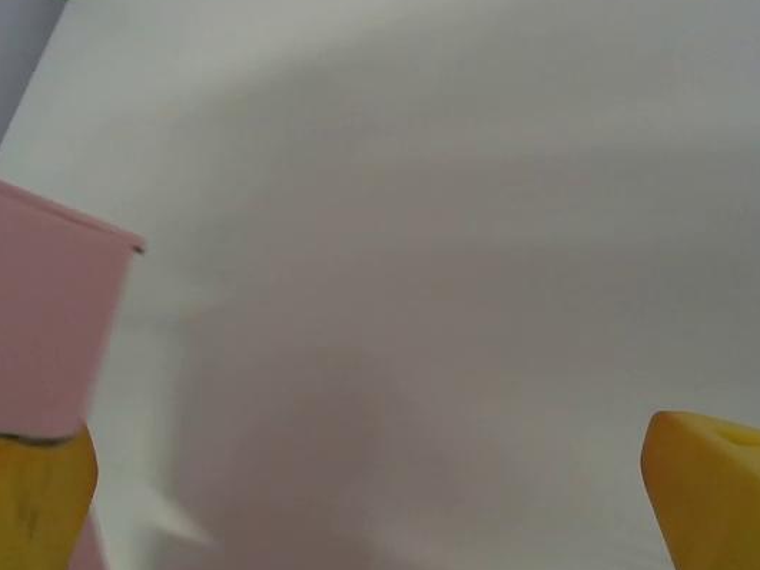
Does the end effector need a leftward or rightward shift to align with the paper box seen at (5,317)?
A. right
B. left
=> B
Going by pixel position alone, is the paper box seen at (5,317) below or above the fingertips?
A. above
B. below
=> A
